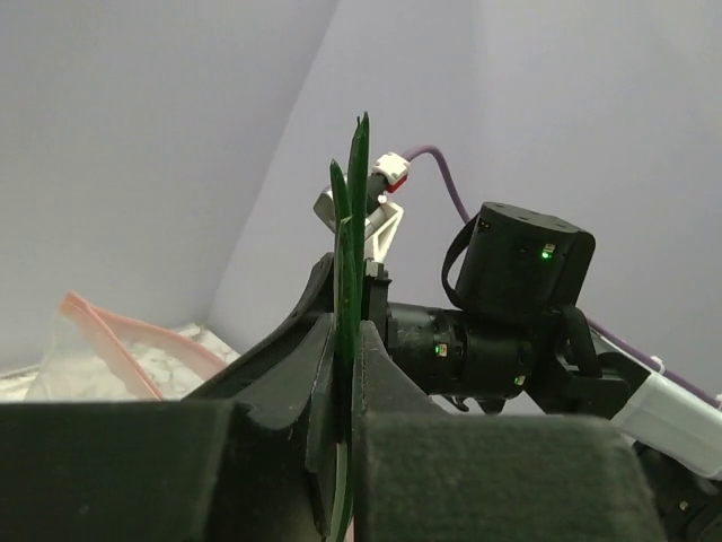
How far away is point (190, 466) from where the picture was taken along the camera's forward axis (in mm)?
31

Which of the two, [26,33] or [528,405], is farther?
[528,405]

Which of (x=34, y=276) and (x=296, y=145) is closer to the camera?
(x=34, y=276)

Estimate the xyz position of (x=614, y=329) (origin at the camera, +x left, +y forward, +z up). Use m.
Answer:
(-0.401, 0.703, -0.084)

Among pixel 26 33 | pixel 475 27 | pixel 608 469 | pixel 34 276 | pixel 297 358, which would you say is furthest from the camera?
pixel 475 27

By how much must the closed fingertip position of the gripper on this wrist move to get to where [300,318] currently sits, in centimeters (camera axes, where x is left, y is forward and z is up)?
(2.9, 9.5, -0.5)

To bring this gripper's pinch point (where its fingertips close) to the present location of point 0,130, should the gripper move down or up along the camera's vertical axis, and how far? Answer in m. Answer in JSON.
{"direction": "up", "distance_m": 0.181}

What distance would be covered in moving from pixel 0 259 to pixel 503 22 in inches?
32.33

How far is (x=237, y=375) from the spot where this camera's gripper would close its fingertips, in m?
0.112

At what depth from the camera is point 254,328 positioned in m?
0.993

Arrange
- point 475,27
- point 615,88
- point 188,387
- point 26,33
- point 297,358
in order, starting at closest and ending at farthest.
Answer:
point 297,358 → point 26,33 → point 615,88 → point 475,27 → point 188,387

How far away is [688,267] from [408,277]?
444 millimetres

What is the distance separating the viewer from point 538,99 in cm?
71.4

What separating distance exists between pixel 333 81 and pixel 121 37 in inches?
16.04

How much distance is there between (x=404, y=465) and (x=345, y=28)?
939 mm

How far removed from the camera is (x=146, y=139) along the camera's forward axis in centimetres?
64.6

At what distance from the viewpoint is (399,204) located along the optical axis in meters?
0.834

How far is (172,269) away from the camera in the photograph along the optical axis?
0.850 metres

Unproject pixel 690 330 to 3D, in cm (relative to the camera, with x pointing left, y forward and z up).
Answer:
(-49.7, 66.3, -8.2)

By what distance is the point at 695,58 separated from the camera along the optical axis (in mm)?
624

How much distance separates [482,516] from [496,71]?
2.698ft

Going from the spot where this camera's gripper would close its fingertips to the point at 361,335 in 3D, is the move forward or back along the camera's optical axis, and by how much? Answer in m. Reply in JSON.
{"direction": "back", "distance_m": 0.027}

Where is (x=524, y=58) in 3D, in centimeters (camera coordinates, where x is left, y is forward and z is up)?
(-26.2, 71.7, 35.7)

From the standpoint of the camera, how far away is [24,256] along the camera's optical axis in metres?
0.588

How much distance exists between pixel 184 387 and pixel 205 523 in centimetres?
85.0

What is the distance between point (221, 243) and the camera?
93.6cm

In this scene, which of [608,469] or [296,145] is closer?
[608,469]
